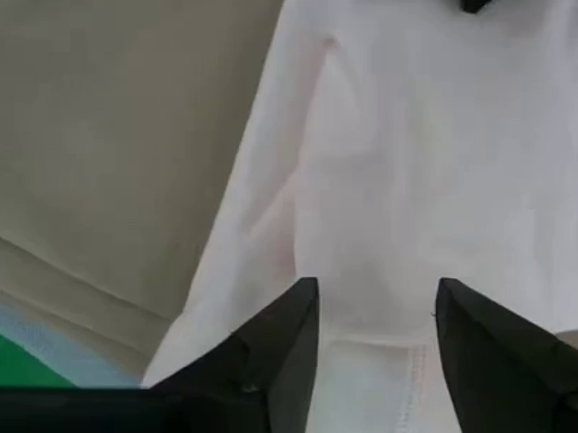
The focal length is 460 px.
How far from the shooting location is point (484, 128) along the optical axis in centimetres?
12.1

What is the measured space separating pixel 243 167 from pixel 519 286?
0.277ft

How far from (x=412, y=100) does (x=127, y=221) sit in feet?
0.28

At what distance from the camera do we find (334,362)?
4.87 inches

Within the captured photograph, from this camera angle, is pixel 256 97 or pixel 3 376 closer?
pixel 256 97

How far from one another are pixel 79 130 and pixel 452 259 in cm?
11.2

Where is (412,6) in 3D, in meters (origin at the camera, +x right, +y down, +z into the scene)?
(0.033, -0.056, 0.120)

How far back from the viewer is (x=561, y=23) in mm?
118

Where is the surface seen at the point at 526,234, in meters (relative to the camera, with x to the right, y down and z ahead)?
(0.067, 0.005, 0.123)

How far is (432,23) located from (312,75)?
1.38 inches

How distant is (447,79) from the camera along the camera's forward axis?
0.12 m

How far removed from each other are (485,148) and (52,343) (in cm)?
15.2

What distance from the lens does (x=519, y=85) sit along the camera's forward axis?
0.12 metres

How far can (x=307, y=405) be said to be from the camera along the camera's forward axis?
0.294 feet

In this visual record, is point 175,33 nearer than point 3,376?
Yes

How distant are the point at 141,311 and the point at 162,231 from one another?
0.02 m

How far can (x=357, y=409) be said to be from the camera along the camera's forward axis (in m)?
0.12

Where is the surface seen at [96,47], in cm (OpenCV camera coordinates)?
(-5.7, -5.0, 13.9)

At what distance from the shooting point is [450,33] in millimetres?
120

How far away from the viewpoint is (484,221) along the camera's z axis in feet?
0.40
